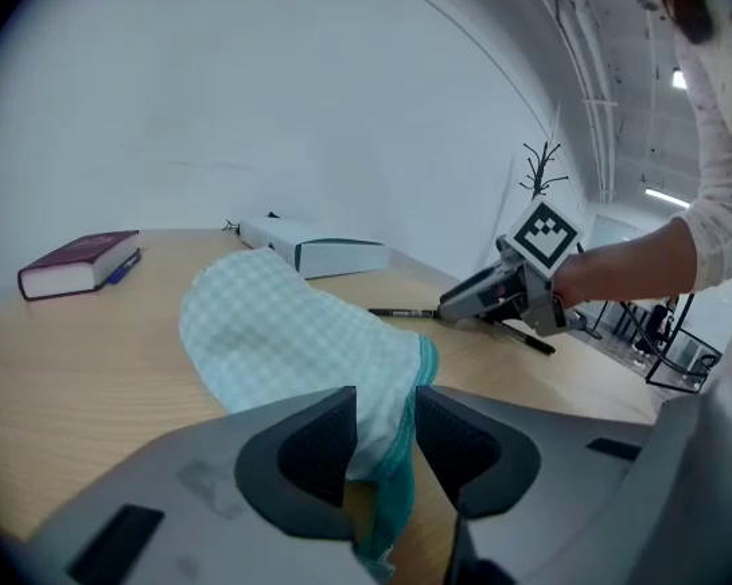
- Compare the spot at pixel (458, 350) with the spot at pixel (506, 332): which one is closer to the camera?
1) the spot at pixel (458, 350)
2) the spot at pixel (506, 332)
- 1)
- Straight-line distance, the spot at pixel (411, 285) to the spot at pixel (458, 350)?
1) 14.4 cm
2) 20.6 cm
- 2)
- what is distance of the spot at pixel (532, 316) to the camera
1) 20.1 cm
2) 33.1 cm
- 1)
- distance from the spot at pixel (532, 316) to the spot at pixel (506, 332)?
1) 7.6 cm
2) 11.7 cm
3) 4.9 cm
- 1)
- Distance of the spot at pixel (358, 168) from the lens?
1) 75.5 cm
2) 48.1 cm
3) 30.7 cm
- 1)
